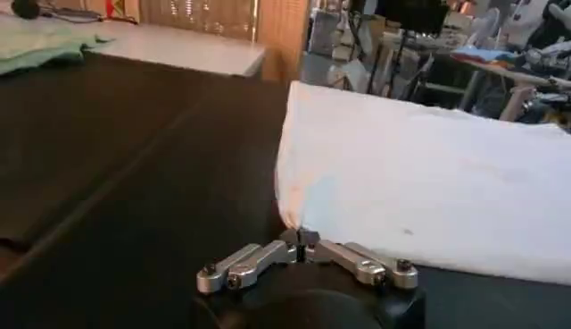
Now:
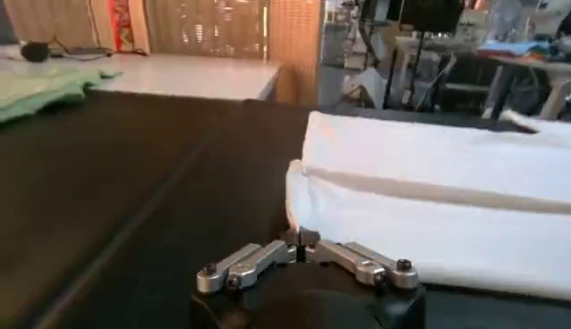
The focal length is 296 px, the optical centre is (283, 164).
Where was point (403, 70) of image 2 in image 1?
[387, 65]
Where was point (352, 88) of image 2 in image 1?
[337, 79]
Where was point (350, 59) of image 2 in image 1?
[337, 49]
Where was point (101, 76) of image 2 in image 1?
[96, 40]
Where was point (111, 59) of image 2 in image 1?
[103, 24]
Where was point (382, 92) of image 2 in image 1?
[365, 85]
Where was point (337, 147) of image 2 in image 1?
[306, 118]
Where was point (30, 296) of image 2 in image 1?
[69, 191]
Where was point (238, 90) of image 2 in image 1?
[226, 66]
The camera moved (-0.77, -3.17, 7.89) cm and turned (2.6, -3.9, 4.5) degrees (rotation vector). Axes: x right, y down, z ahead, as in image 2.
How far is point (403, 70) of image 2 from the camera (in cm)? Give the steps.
Match in image 1: (387, 65)
Lens distortion: small
Without the rotation = (387, 65) rotated by (-2.6, 3.9, -4.5) degrees = (401, 69)
Disparity in x = 401 - 403 = -2 px, too small to triangulate
Estimated depth ≈ 333.7 cm
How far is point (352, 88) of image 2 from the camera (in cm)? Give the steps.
Match in image 1: (337, 79)
Lens distortion: small
Without the rotation = (337, 79) rotated by (-2.6, 3.9, -4.5) degrees = (351, 88)
Disparity in x = 351 - 352 = -1 px, too small to triangulate
Estimated depth ≈ 369.1 cm
